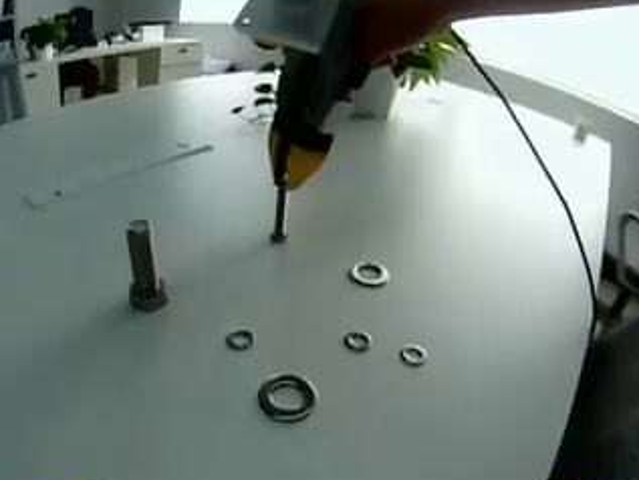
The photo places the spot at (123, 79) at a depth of 3.205 metres.
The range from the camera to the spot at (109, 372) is 0.247 metres.
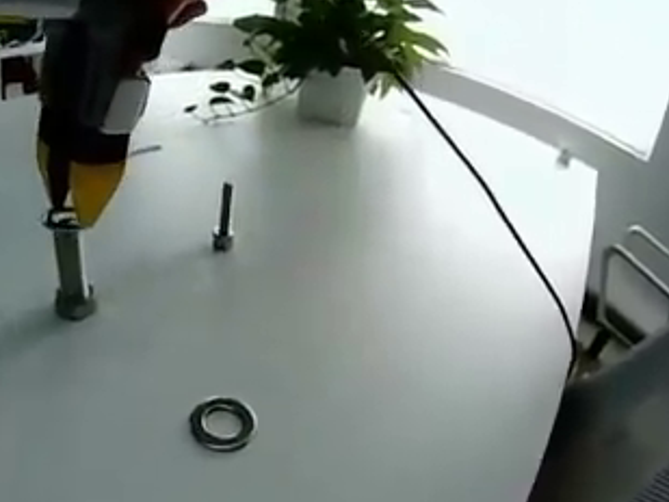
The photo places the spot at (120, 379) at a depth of 0.235 metres.
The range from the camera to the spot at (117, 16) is 0.181 metres.
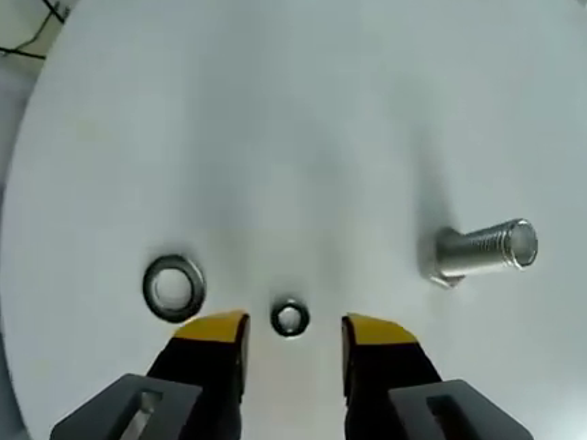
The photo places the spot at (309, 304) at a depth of 0.139 metres.
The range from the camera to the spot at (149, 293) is 0.136 metres.
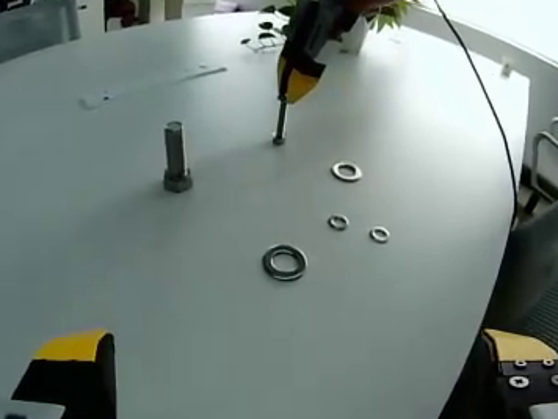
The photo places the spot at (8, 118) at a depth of 0.412 metres.
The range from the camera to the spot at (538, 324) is 0.204 metres.
